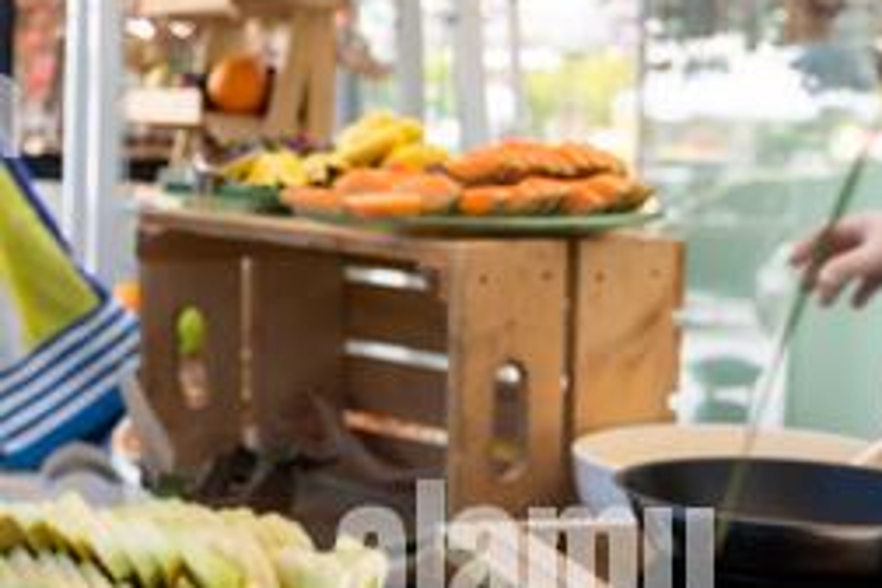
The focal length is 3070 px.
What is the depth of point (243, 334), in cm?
274.8
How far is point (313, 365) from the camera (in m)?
2.76
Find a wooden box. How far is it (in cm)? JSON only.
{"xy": [407, 344], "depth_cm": 268.9}
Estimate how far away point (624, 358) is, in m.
2.31
